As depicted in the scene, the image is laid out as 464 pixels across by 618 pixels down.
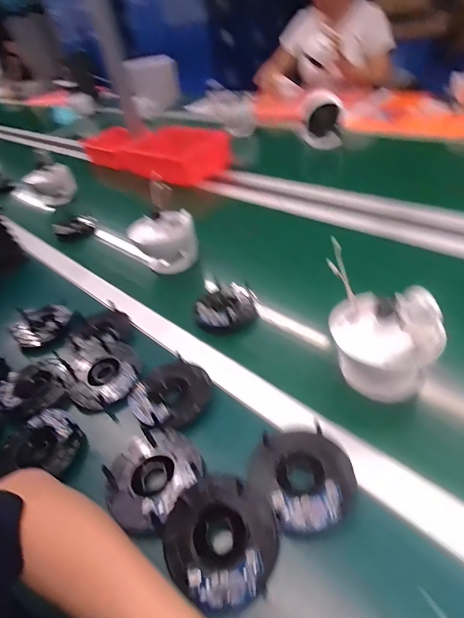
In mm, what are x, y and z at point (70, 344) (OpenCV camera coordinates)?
(-251, 55, 569)

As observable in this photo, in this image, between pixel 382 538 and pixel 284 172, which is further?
pixel 284 172

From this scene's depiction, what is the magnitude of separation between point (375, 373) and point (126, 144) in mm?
1144

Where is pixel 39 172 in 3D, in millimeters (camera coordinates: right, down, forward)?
(-547, -387, 1038)

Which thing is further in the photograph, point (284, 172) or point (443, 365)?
point (284, 172)

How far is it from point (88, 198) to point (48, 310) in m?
0.702

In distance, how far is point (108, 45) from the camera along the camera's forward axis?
1082mm

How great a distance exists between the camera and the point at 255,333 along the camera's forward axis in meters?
0.589

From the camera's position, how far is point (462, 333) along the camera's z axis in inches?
40.09

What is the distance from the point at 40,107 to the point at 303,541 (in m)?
2.868

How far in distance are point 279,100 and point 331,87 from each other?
0.668 ft

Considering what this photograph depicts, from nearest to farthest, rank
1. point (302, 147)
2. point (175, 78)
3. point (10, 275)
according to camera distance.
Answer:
1. point (10, 275)
2. point (302, 147)
3. point (175, 78)

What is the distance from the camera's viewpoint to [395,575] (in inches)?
11.94

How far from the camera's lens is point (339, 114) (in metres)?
1.045

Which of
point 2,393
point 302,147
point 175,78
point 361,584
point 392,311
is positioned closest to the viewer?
point 361,584

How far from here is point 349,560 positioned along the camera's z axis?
0.318m

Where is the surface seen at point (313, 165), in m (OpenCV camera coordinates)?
(0.260, -0.457, 1.163)

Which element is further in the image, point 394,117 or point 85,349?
point 394,117

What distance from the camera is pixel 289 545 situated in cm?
33.6

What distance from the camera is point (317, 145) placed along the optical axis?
1.108m

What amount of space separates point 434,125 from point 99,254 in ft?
3.428

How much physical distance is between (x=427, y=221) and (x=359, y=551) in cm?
85.8

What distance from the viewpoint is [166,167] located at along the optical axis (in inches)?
54.53
